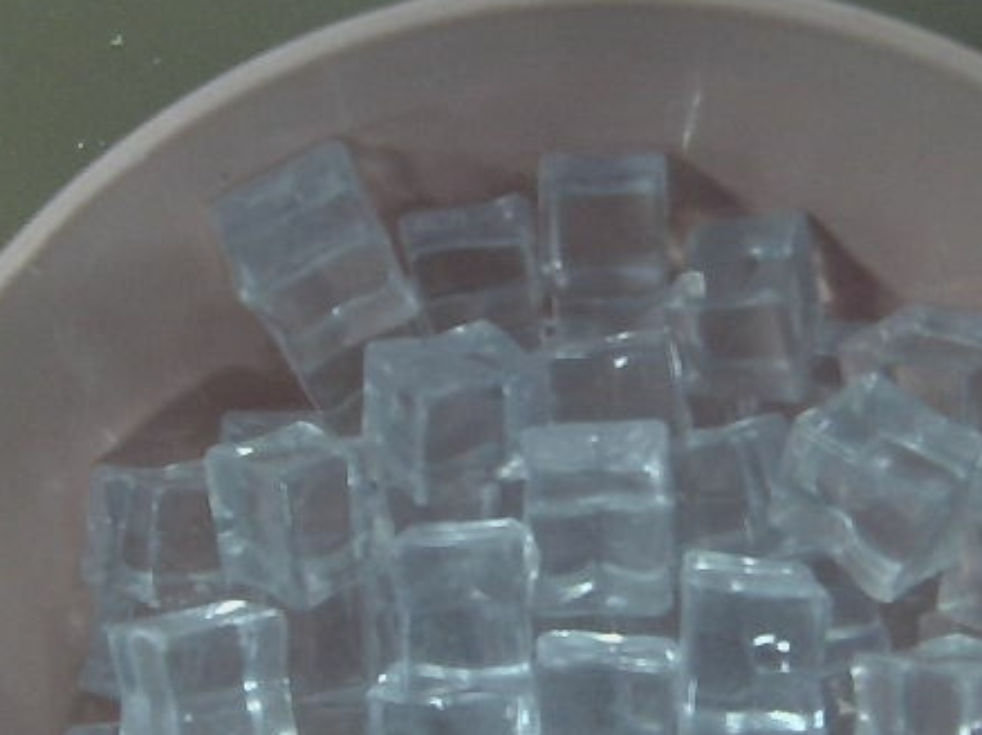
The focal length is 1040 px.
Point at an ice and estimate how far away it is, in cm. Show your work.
Position in the image: (207, 720)
Endpoints: (122, 707), (287, 691)
Span in pixels = √((287 − 122)² + (707 − 691)²) = 166 px
Real span ≈ 2.4 cm
Depth = focal length × real span ÷ span in pixels = 1040 × 2.4 ÷ 166 = 15.0 cm
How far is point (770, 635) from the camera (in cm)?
15.7
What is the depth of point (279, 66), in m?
0.13
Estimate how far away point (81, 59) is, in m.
0.24
